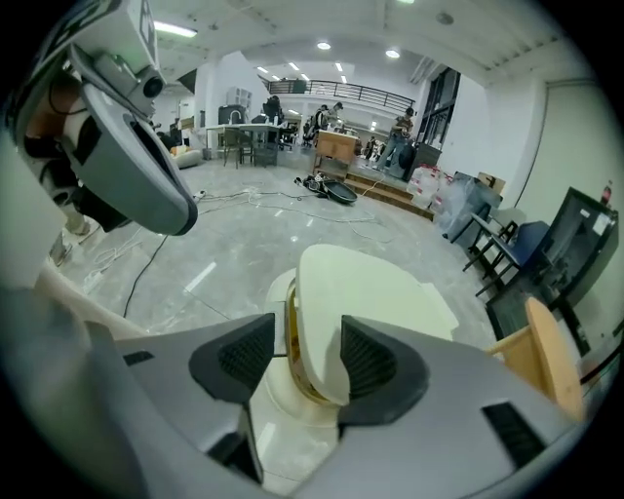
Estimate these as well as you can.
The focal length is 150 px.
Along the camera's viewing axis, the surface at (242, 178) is 1.8m out.
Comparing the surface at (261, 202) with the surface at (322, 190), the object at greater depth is the surface at (322, 190).
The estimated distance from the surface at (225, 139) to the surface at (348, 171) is 2.2m.
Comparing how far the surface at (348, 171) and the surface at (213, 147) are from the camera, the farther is the surface at (213, 147).
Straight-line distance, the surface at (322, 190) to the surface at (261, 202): 0.7m.
